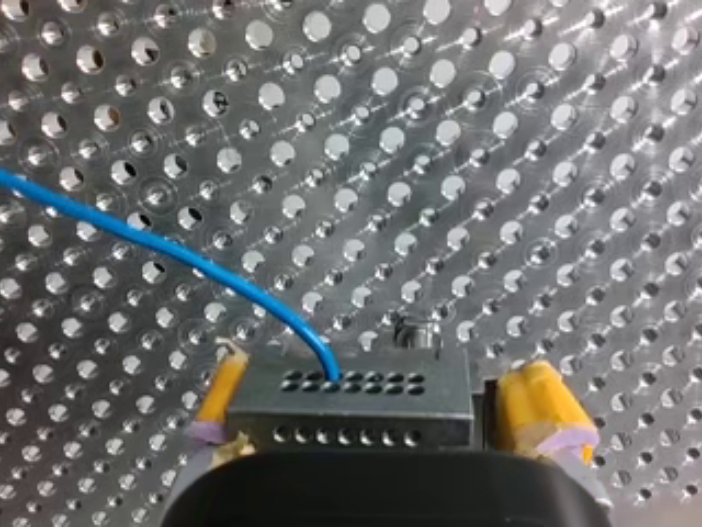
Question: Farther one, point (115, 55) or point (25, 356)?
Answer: Point (25, 356)

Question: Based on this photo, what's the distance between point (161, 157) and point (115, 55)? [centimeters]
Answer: 3.6 cm

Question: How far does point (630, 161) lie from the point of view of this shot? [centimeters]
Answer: 23.1 cm

